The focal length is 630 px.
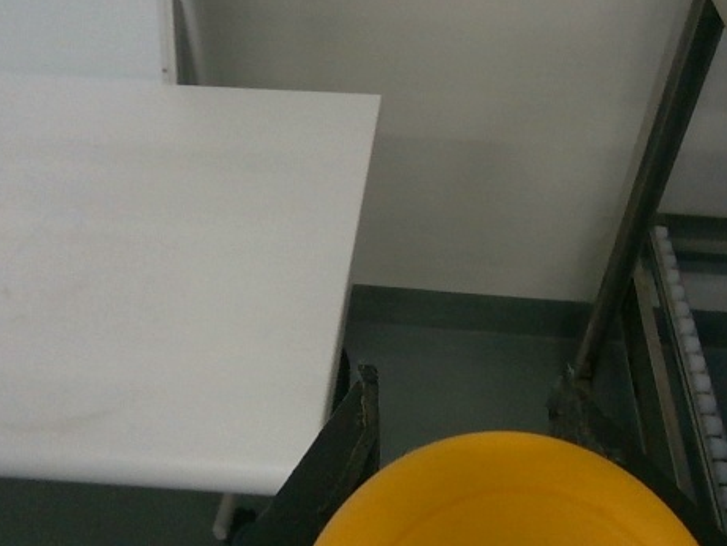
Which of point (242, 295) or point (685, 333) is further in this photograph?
point (685, 333)

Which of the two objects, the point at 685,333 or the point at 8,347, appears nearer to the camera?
the point at 8,347

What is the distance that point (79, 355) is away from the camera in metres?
0.445

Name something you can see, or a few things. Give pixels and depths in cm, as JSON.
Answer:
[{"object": "yellow button", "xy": [510, 535], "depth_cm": 6.1}]

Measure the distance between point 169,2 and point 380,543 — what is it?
77.9cm

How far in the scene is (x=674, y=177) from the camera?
1102 mm

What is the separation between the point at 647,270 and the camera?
112.6cm

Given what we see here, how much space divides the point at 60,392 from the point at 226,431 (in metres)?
0.114

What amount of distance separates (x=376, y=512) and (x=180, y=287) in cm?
45.2

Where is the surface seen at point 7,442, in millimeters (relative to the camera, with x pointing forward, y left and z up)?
(395, 211, -101)

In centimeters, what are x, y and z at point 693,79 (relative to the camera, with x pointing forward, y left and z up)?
(81.3, -43.8, 25.7)

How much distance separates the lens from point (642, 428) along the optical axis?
0.993 m

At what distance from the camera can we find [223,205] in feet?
1.888

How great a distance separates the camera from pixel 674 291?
1.058 meters

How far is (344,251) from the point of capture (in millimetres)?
529

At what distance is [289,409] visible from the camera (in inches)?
16.21

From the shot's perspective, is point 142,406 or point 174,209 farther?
point 174,209

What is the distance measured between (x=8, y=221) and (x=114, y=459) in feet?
0.905
